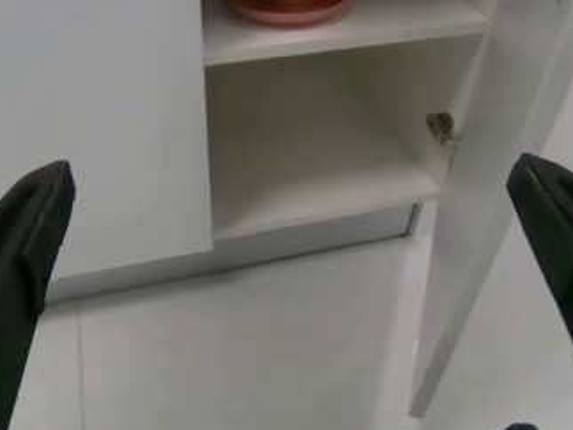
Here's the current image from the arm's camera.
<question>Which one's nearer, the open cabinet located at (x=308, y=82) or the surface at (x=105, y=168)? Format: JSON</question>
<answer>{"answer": "surface at (x=105, y=168)"}</answer>
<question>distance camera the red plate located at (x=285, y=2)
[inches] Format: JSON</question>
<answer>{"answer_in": 28.3}</answer>
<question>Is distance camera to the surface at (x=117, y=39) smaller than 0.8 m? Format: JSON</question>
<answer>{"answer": true}</answer>
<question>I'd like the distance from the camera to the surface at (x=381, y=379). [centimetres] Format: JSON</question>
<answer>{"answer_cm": 80.6}</answer>
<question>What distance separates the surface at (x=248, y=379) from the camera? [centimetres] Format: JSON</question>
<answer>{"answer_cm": 79.3}</answer>
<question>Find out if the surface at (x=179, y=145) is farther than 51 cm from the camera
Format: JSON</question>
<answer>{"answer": true}</answer>
